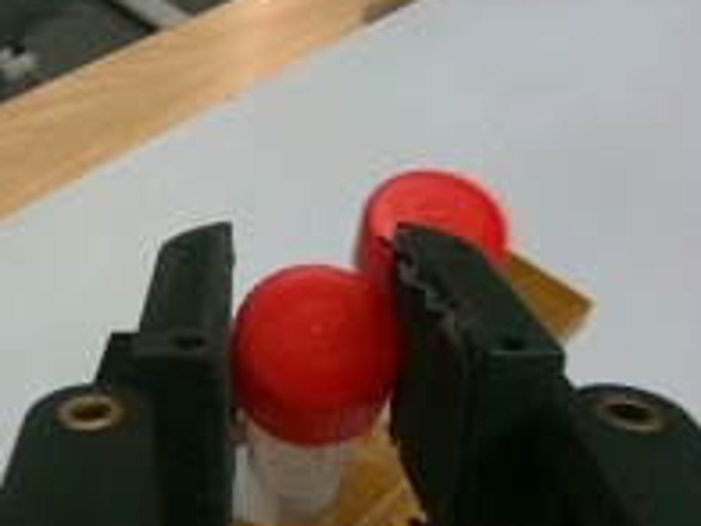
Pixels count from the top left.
<question>the camera and the surface at column 166, row 474 less than 5.4 cm apart? (Y/N)</question>
<answer>N.</answer>
<question>distance camera the surface at column 1, row 205
Report lengths in centimetres. A rough figure will do.</question>
<answer>32 cm.</answer>
<question>How far does the red-capped tube at column 312, row 356 sit from the surface at column 509, row 377? Report lengths in centimetres. A rough figure will do.</question>
<answer>2 cm.</answer>
<question>What's the distance from my viewpoint to the red-capped tube at column 312, row 356? Report lengths in centimetres. A rough figure will do.</question>
<answer>8 cm.</answer>
<question>Roughly how far is the surface at column 305, row 416 from the surface at column 1, row 205 in the actual scene? Report lengths in centimetres. A rough figure will do.</question>
<answer>28 cm.</answer>
<question>Is it the surface at column 473, row 466 or the surface at column 491, row 62 that's farther from the camera?</question>
<answer>The surface at column 491, row 62.</answer>
